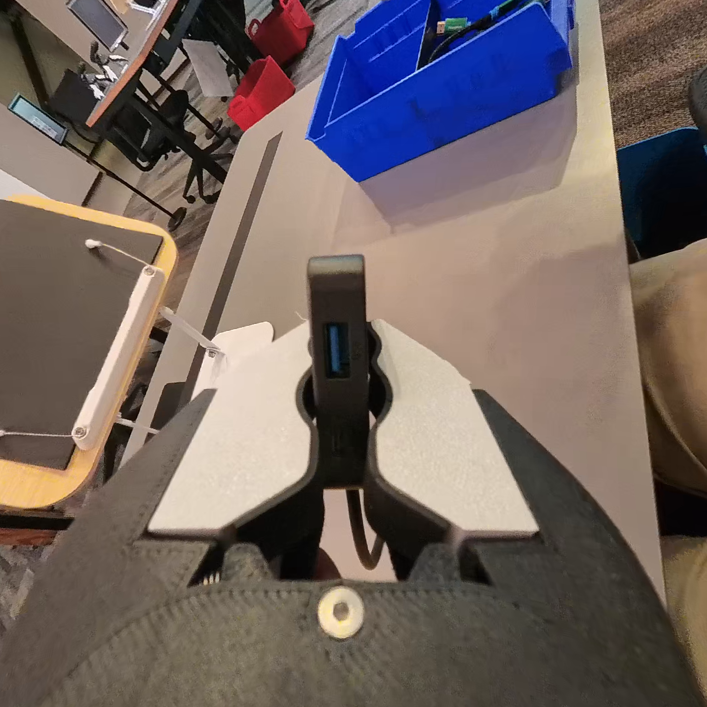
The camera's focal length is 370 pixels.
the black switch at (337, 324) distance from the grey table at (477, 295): 31 centimeters
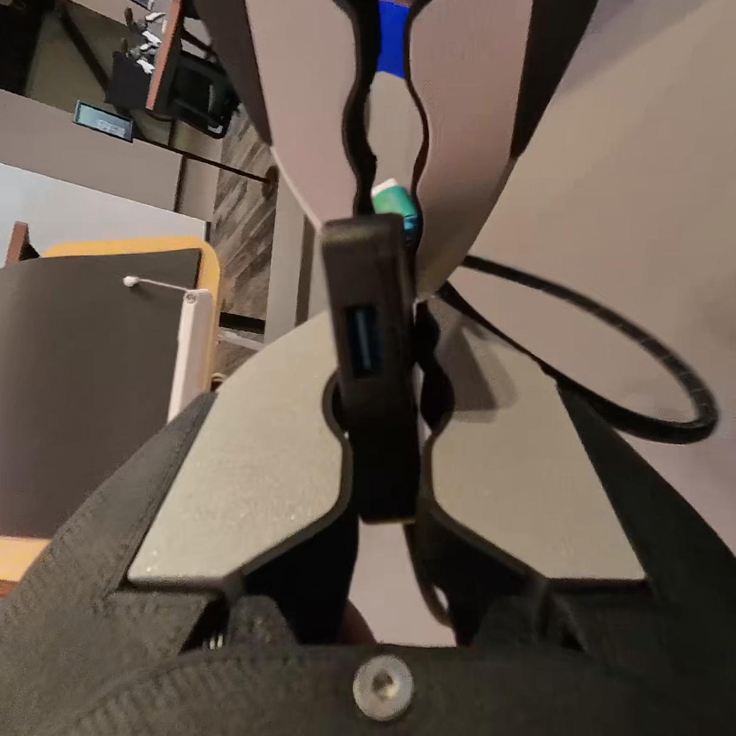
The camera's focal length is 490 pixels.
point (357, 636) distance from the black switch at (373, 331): 29 centimeters
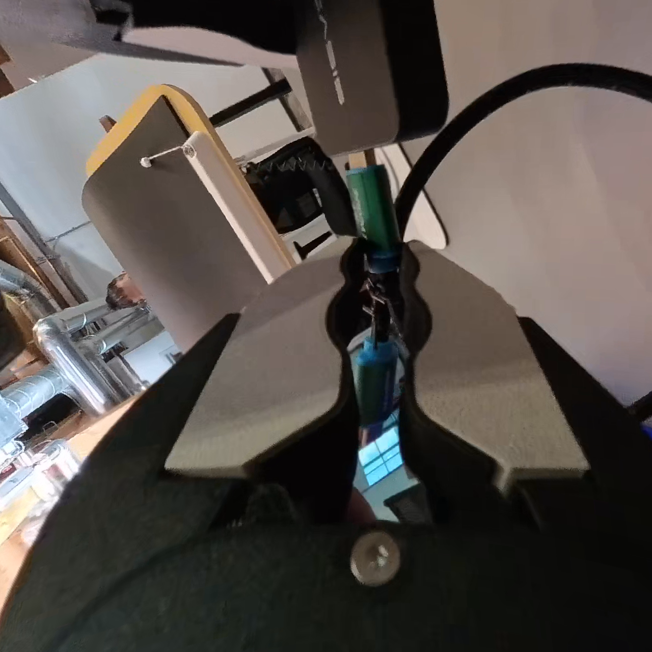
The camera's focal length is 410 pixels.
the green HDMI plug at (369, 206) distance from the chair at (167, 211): 42 centimeters
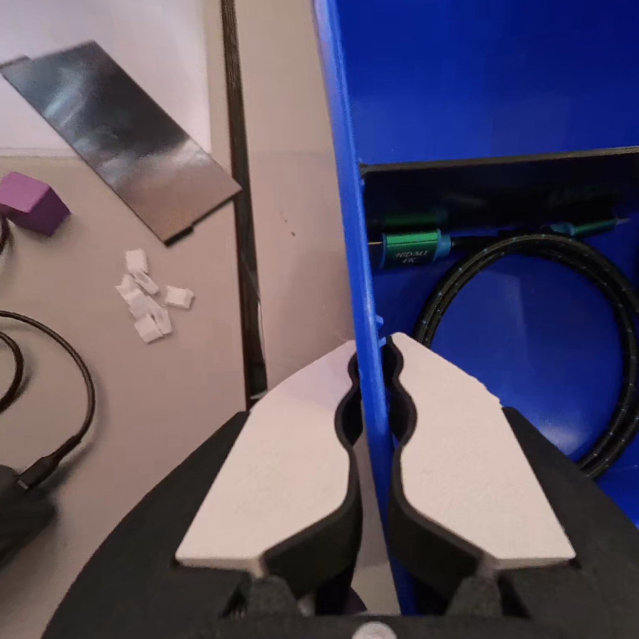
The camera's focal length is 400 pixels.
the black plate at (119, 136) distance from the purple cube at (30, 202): 9 centimeters
